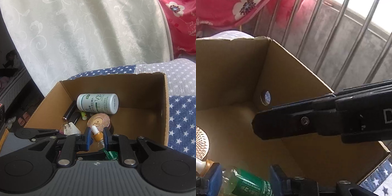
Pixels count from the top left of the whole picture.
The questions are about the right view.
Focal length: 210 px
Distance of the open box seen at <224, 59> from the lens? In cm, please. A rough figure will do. 26
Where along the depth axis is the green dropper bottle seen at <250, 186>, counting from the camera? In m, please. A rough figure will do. 0.17
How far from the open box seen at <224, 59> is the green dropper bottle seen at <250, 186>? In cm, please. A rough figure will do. 16
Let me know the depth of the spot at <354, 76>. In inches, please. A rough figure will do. 41
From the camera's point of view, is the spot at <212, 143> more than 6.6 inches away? yep
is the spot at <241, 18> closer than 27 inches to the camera nope
